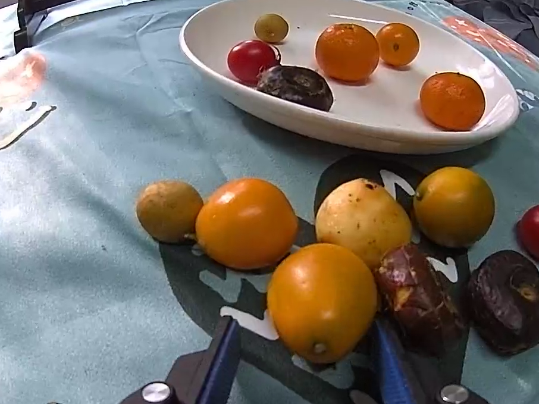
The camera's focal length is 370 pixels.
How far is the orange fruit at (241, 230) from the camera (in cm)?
14.3
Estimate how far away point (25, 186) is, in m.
0.155
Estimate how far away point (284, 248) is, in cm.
14.0
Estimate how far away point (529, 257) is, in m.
0.172
